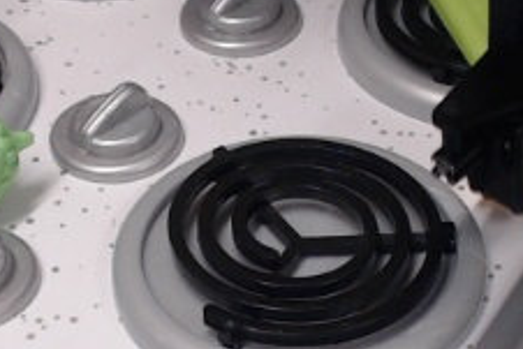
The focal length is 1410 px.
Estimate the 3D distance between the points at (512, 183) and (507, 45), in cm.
5.0
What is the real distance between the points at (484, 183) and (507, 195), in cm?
1.1
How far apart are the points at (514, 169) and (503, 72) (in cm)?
3.6
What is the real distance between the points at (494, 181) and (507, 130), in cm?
4.2
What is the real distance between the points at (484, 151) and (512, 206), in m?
0.033
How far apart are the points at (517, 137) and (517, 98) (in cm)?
1.7
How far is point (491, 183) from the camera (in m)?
0.515
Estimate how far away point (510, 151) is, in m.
0.480
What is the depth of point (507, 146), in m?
0.479
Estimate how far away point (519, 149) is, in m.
0.479
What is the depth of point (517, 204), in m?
0.505
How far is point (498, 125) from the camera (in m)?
0.475
